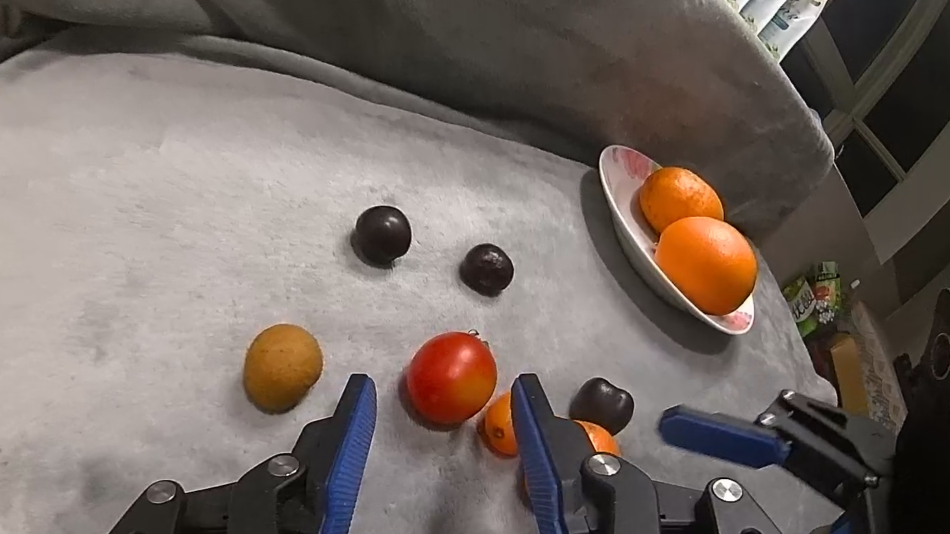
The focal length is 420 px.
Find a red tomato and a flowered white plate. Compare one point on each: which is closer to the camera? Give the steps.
Red tomato: pixel (450, 373), depth ≈ 13.3 cm
Flowered white plate: pixel (622, 168), depth ≈ 31.1 cm
Compare the depths: 13.3 < 31.1
Answer: red tomato
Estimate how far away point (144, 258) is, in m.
0.128
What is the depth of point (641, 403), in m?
0.198
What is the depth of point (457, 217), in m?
0.216
